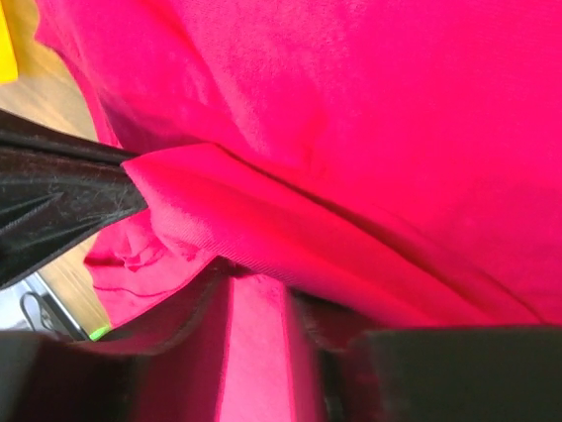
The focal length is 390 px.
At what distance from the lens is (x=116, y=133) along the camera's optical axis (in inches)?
6.86

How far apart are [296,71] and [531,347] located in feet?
0.285

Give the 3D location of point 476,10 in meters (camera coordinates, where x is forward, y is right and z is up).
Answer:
(0.075, 0.037, 0.038)

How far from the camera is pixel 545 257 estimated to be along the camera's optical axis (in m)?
0.086

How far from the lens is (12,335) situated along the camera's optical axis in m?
0.034

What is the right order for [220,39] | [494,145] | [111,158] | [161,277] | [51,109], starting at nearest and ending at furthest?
[494,145] → [220,39] → [111,158] → [161,277] → [51,109]

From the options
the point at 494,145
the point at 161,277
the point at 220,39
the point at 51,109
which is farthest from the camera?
the point at 51,109

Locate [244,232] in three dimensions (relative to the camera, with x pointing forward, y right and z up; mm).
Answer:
(110, -10, -6)

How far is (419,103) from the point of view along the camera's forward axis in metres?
0.090

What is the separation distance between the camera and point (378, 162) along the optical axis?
0.338ft

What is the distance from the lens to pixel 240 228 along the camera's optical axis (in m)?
0.111

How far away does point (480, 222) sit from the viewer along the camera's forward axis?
0.092 metres

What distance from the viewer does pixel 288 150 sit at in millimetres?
115

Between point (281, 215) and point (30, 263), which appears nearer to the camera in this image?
point (281, 215)

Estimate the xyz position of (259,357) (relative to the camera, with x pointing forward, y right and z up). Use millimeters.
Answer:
(197, -11, -74)

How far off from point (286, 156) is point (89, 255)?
211mm

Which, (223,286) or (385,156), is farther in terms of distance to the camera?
(223,286)

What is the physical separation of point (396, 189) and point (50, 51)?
22.0 cm

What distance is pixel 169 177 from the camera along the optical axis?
0.129 metres

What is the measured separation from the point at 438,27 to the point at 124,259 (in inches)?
8.87

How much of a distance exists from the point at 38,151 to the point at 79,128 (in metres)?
0.116

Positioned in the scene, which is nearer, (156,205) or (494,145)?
(494,145)

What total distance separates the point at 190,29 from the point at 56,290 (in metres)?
0.450
